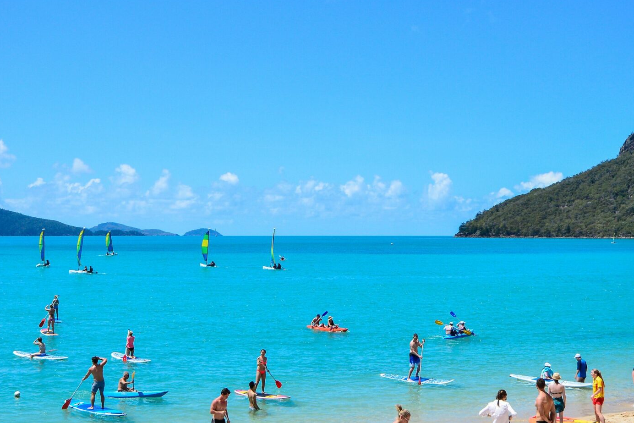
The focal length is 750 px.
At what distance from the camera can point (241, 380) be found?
2497 cm

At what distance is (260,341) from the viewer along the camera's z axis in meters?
33.7

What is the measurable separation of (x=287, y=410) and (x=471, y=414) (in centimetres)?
505

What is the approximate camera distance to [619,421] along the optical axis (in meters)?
18.1

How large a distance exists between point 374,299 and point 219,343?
25.0m

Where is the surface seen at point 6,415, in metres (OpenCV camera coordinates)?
(-8.26, 5.44, 19.72)

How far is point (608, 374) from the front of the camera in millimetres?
25927

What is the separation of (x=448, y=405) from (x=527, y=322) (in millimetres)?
20790

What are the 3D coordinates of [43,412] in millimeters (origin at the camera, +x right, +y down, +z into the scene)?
(-7377, 5432, 19967)

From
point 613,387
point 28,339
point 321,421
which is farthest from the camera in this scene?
point 28,339

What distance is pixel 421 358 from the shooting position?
28.1m

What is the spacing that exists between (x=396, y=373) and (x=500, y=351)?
21.9 ft

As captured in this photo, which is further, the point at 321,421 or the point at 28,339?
the point at 28,339

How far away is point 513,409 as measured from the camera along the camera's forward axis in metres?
20.7

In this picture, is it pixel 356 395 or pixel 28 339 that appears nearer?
pixel 356 395

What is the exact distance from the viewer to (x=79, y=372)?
2568cm

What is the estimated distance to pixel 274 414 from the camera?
20000mm

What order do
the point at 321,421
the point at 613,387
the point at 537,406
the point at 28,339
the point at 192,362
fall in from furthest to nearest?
the point at 28,339 → the point at 192,362 → the point at 613,387 → the point at 321,421 → the point at 537,406

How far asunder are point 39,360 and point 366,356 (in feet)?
41.0

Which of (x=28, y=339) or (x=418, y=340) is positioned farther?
(x=28, y=339)

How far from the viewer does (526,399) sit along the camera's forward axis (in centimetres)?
2178

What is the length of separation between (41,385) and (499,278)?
62.3 m

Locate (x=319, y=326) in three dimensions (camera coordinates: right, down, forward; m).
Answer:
(0.13, 5.70, 36.75)
